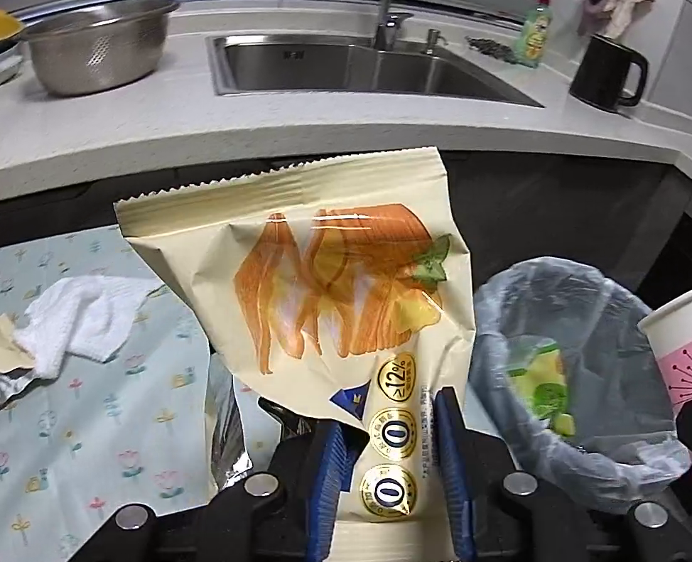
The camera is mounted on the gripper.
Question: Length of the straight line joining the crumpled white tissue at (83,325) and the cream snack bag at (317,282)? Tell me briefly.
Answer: Approximately 11 inches.

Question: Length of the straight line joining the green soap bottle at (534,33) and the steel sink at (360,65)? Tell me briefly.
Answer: Approximately 19 inches.

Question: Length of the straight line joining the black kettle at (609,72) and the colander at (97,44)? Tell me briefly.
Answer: Approximately 39 inches.

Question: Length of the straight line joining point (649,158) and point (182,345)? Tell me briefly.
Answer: Approximately 36 inches.

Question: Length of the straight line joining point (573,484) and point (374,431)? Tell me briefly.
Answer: Approximately 10 inches.

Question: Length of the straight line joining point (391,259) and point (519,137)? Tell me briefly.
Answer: Approximately 22 inches.

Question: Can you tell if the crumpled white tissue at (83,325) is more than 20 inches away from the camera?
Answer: No.

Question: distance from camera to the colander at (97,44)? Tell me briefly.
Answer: 19 inches from the camera.

